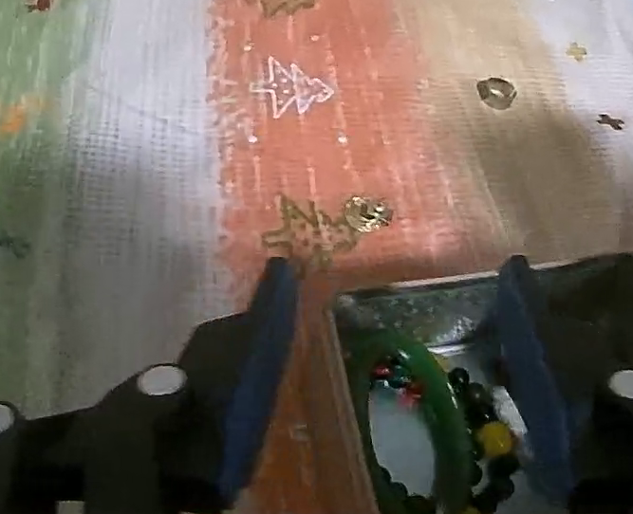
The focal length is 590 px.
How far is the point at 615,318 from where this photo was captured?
0.233m

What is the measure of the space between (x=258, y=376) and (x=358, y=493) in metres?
0.072

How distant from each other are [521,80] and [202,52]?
18.5cm

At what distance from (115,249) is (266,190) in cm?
7.3

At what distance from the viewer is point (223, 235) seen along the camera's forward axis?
248 mm

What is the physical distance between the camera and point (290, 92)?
0.942 ft

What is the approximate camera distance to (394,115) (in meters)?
0.292

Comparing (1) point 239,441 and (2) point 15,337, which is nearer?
(1) point 239,441

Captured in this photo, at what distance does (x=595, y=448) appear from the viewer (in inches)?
2.73

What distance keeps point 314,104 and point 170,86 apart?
74mm

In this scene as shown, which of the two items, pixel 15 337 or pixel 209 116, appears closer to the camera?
pixel 15 337

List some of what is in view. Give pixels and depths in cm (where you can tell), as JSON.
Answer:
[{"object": "green bangle", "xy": [434, 446]}, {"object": "ring", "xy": [495, 95]}, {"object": "striped cloth", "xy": [102, 38], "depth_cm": 28.3}, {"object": "open jewelry box", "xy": [377, 313], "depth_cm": 18.8}]

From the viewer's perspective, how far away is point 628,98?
0.324 m

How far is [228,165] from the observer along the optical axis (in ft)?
0.864

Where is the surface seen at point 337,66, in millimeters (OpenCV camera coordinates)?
(10, -101, 300)

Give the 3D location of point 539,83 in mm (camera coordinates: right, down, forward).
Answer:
(133, -101, 319)

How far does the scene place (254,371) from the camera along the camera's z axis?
0.092 meters

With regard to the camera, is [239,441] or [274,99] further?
[274,99]
